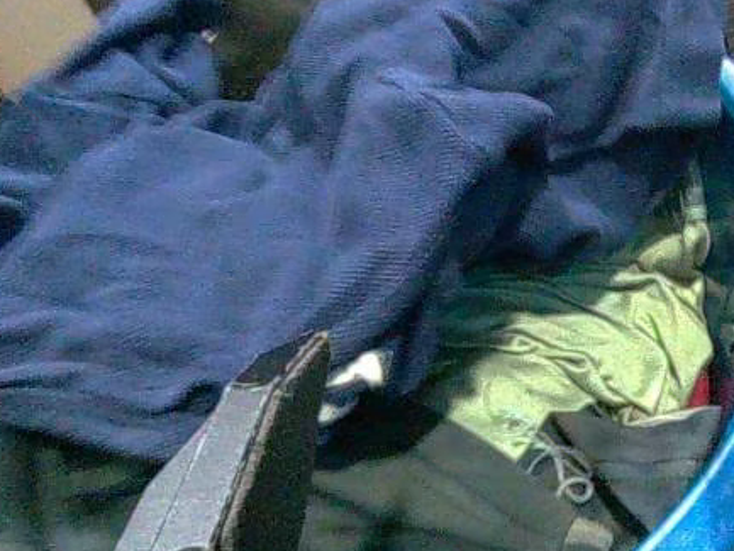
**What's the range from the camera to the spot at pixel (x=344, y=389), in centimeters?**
17.5 centimetres.

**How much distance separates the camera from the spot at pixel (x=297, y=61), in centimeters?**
24.7 centimetres.

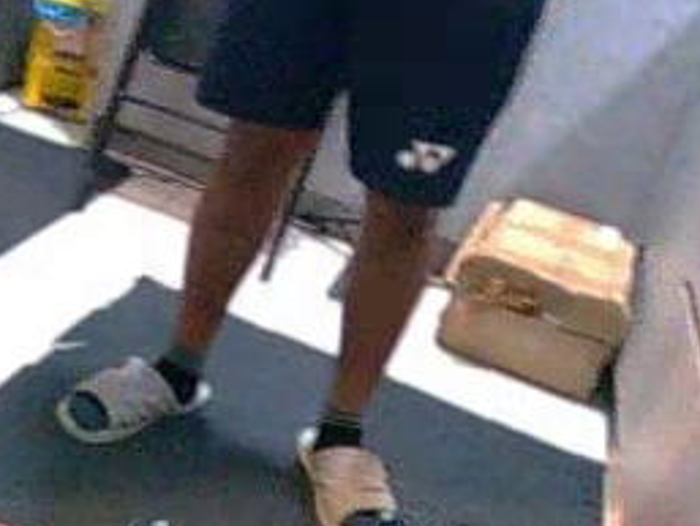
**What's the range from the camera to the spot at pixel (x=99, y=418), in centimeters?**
144.3 centimetres.

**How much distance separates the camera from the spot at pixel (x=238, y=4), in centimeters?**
132.9 centimetres.

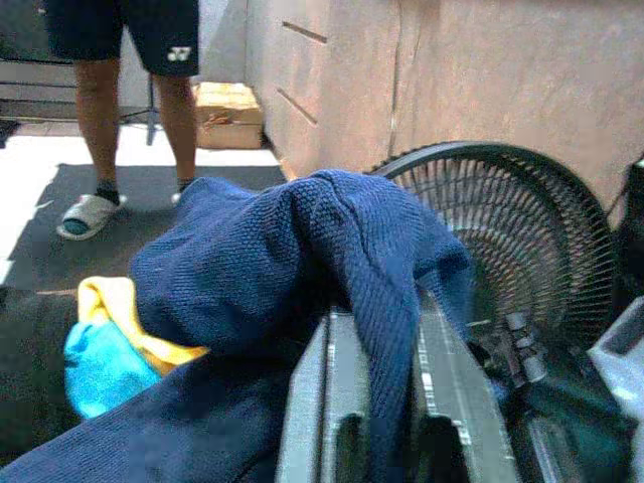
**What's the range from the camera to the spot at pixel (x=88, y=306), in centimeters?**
28.5 centimetres.

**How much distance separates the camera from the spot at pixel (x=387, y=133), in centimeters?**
96.5 centimetres.

